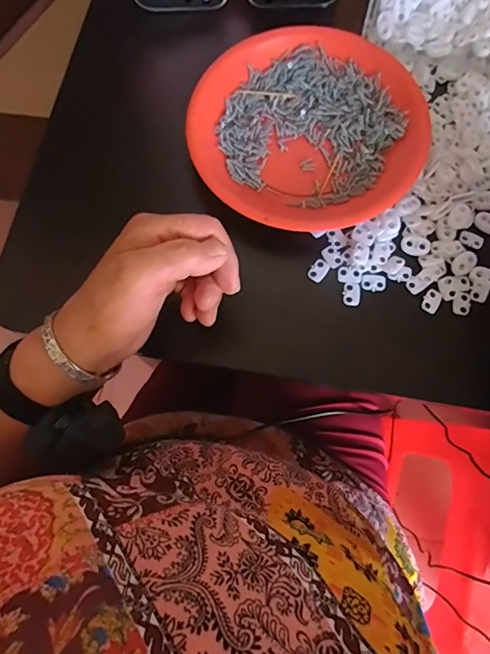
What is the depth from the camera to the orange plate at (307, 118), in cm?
37.6
